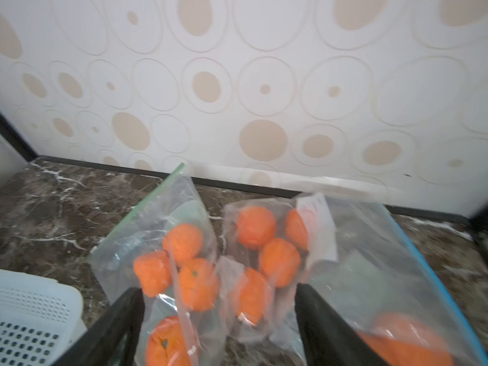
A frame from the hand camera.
Prompt: Gripper needs to go left or right to reach the orange at (278, 257)?
Response: Right, as far as I can tell.

